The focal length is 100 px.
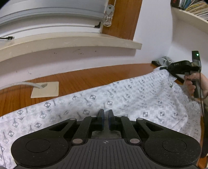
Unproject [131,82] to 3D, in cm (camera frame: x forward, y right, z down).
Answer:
(24.4, 6.4, -1.5)

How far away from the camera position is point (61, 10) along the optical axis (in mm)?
203

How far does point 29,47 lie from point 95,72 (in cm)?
20.8

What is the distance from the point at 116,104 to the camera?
0.610ft

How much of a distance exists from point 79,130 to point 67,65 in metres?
0.234

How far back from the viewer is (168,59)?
0.602 m

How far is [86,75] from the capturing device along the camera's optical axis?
0.919 ft

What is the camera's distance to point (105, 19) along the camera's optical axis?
0.295 metres

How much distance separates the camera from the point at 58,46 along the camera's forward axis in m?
0.181

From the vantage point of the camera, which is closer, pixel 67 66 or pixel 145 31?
pixel 67 66

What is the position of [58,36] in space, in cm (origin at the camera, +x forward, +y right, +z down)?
(17.5, -10.5, -11.6)

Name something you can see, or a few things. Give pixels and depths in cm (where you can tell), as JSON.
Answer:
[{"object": "white patterned garment", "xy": [117, 98], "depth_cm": 19.8}, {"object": "grey cable", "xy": [32, 84]}, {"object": "pale window sill", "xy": [72, 43]}, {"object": "wooden desk", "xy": [80, 78], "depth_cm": 26.1}]

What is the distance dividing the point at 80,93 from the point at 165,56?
792 mm

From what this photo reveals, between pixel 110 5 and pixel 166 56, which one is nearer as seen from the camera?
pixel 110 5

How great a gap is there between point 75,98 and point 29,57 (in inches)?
6.37

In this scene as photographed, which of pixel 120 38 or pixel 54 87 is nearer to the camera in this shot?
pixel 54 87

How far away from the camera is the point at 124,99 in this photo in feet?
0.657

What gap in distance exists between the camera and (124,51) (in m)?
0.373
